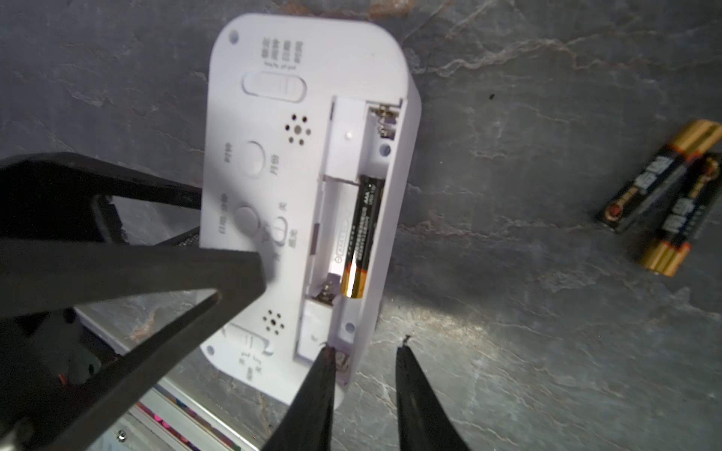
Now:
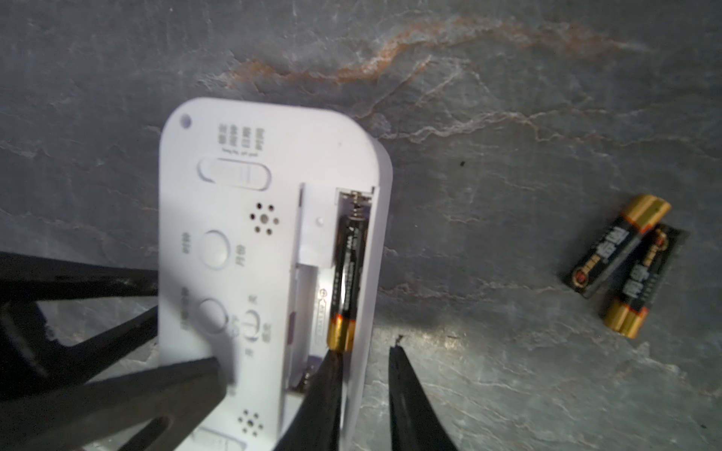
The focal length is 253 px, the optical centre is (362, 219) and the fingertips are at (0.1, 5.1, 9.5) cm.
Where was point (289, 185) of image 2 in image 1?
[322, 97]
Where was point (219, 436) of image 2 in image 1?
[246, 331]
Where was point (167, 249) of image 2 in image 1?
[212, 158]
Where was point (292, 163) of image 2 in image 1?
[327, 75]
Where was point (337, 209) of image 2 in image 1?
[365, 123]
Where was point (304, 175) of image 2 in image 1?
[336, 87]
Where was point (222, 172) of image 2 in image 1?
[262, 85]
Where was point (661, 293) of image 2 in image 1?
[707, 229]
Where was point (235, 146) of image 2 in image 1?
[276, 59]
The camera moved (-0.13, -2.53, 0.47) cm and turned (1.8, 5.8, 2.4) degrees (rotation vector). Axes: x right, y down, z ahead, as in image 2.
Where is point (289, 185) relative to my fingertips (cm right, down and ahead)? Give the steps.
Match in image 1: (322, 97)
Lens distortion: small, but non-square pixels can throw off triangulation
Depth ≈ 7.7 cm
Right of the camera = (x - centre x) × depth / focal length = (289 - 362) × 7.7 / 253 = -2.2 cm
Down from the camera = (y - centre y) × depth / focal length = (185 - 219) × 7.7 / 253 = -1.0 cm
Offset = (right, down, depth) - fingertips = (-2.2, -1.0, 7.7) - (0.1, 5.1, 9.5) = (-2.3, -6.1, -1.8) cm
Between the fingers? no
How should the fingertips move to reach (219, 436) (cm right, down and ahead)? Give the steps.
Match in image 1: (246, 331)
Lens distortion: small, but non-square pixels can throw off triangulation
Depth ≈ 9.3 cm
Right of the camera ≈ -5.3 cm
Down from the camera ≈ 7.5 cm
Offset = (right, down, depth) - fingertips = (-5.3, 7.5, 9.3) - (0.1, 5.1, 9.5) = (-5.4, 2.4, -0.2) cm
Between the fingers? no
